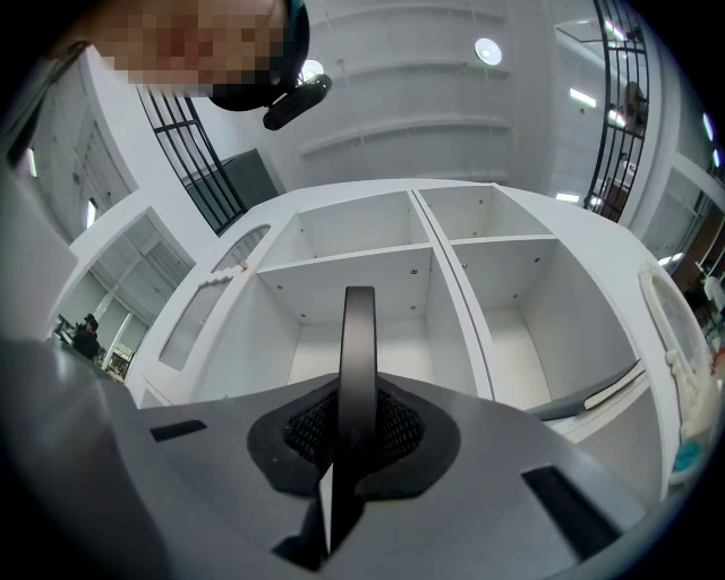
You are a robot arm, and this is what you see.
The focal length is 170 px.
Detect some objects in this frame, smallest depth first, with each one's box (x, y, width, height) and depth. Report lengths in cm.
1. white cabinet: [198, 244, 279, 156]; 44.8 cm
2. white cabinet: [263, 191, 166, 75]; 58.2 cm

